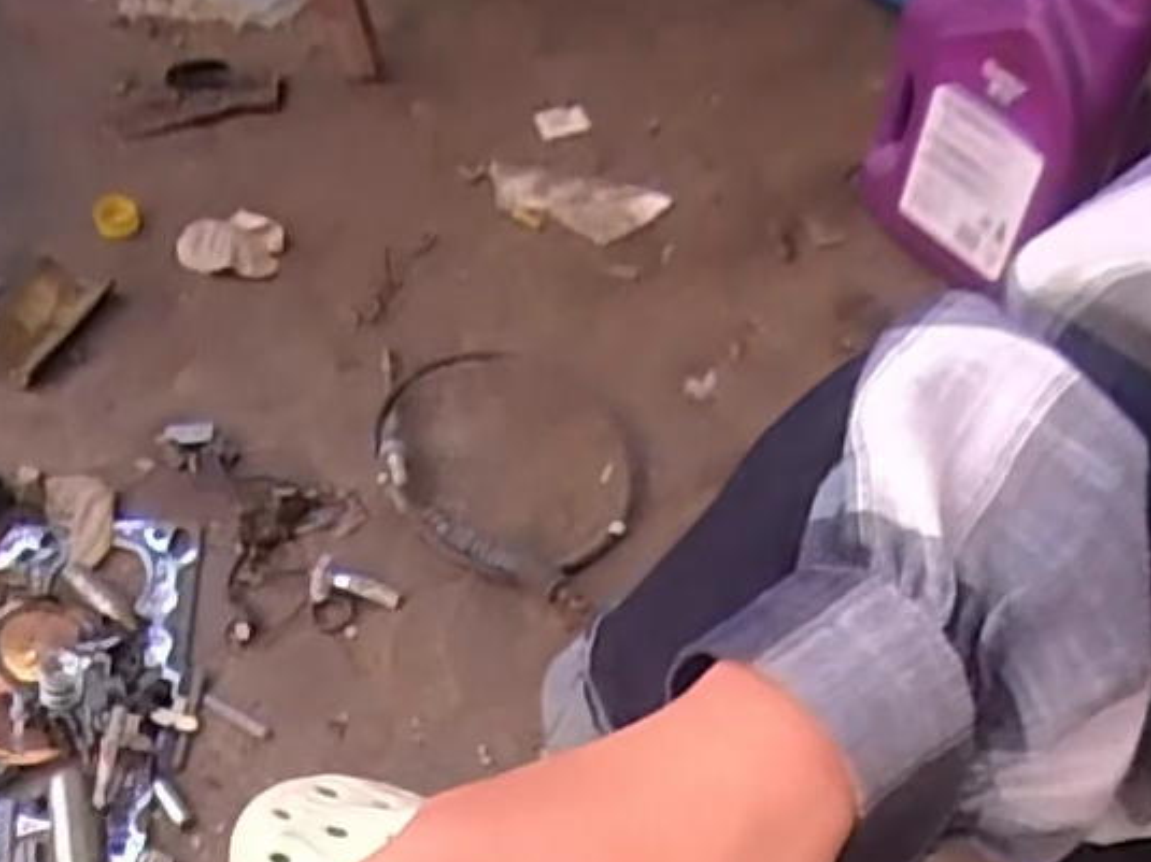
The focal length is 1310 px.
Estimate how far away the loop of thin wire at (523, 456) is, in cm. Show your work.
Opposite edges: (376, 470), (644, 470)
Real size ≈ 20.6 cm
Size in the image = 644 - 376 = 268 px
Depth = focal length · real size / size in the image = 1310 · 20.6 / 268 = 100.7 cm
